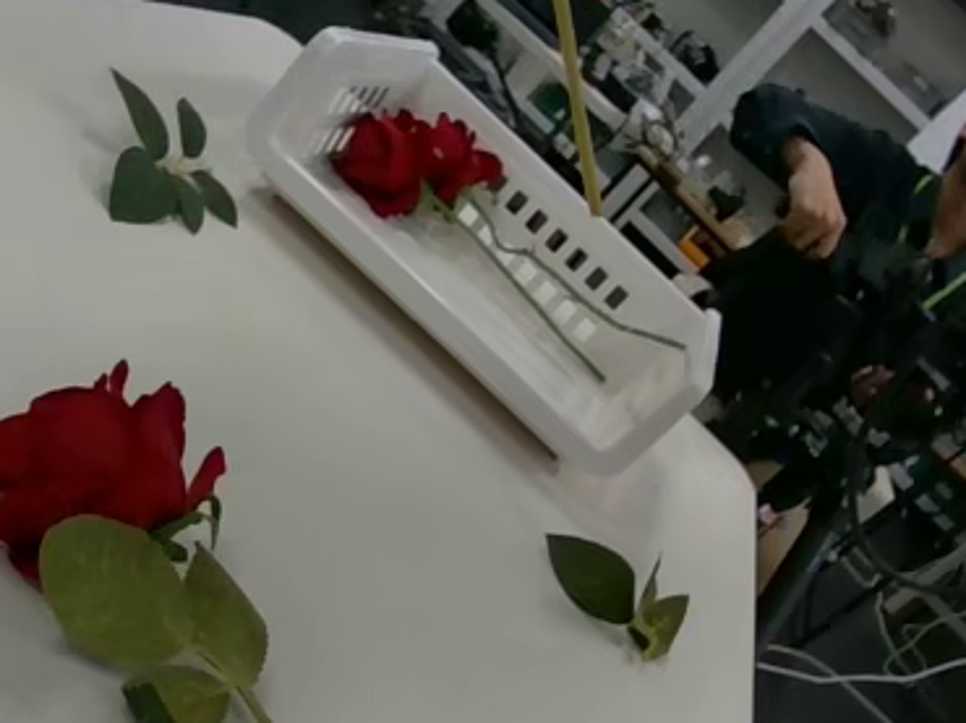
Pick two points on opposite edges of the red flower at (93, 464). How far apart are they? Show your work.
Physical span ~ 5.0 cm
Edges: (63, 391), (116, 519)
Span in the image = sqrt((116 - 63)**2 + (519 - 391)**2) = 139 px
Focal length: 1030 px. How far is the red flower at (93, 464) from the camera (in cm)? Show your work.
Depth = focal length * physical span / span in the image = 1030 * 5.0 / 139 = 37.1 cm
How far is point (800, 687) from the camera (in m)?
2.915
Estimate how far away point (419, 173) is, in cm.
85.6
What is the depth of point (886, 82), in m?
5.190
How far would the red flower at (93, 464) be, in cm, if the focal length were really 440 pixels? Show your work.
Depth = focal length * physical span / span in the image = 440 * 5.0 / 139 = 15.8 cm
